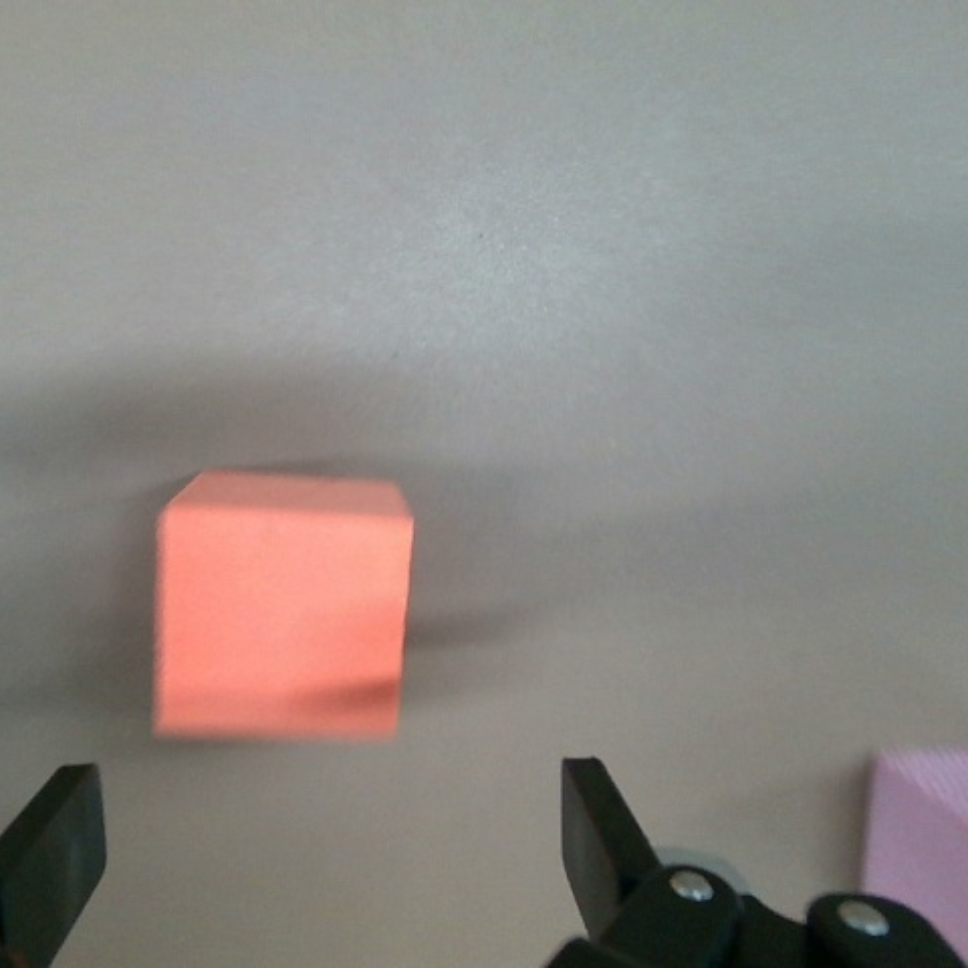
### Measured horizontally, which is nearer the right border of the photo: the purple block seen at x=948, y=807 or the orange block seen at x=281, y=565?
the purple block

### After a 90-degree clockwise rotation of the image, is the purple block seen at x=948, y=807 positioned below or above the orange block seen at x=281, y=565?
below

